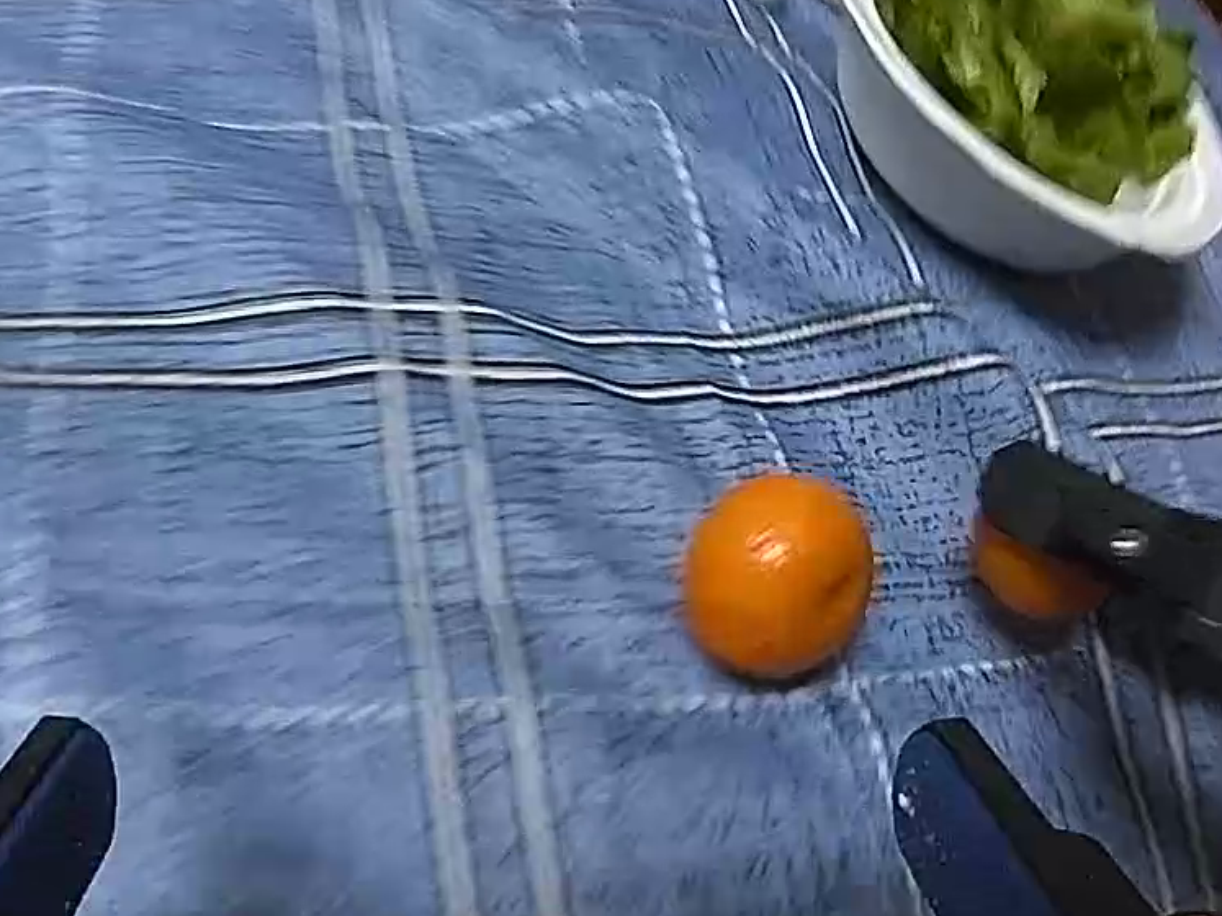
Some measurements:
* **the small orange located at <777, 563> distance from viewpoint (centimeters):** 16.9
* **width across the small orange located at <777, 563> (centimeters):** 3.5
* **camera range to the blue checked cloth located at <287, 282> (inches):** 8.4
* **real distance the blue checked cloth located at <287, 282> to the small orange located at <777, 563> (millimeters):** 118
